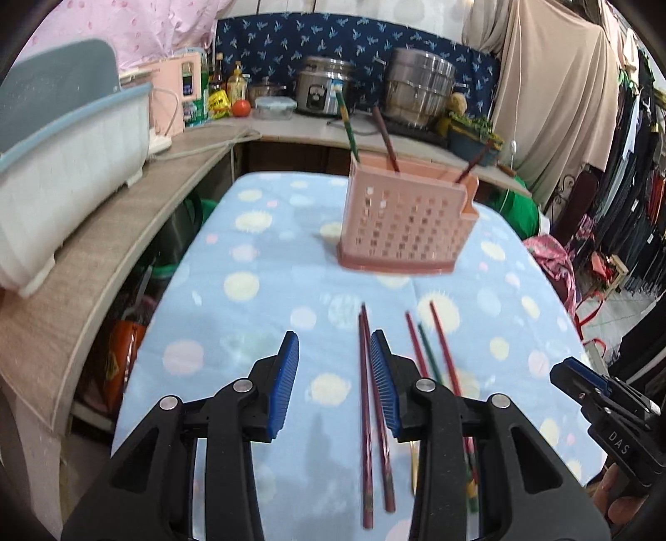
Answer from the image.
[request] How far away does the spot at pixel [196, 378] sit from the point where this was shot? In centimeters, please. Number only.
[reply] 21.2
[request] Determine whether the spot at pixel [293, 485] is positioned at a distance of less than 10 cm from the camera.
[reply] No
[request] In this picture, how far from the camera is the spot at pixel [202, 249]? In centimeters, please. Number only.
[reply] 34.1
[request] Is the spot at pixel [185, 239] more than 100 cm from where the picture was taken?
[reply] No
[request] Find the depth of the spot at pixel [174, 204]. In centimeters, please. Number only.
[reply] 32.1
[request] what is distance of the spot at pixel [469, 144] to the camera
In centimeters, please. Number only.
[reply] 76.2
